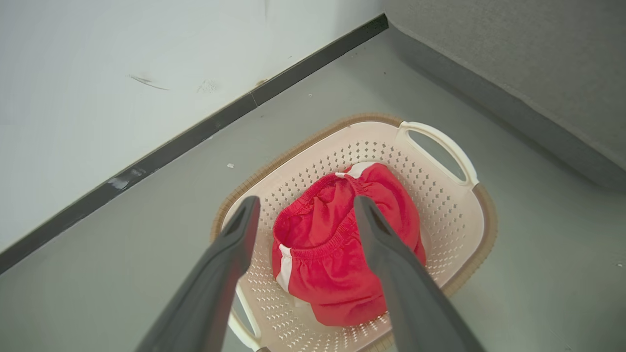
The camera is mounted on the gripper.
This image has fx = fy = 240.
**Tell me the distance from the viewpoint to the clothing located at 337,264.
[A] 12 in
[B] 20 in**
A

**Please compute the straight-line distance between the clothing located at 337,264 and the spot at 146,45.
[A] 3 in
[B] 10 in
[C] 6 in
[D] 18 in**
D

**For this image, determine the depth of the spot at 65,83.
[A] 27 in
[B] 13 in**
B

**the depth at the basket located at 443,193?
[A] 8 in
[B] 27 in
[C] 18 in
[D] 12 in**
D

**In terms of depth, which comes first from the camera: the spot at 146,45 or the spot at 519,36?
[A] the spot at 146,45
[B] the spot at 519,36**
B

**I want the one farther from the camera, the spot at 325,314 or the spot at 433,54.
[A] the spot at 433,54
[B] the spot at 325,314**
A

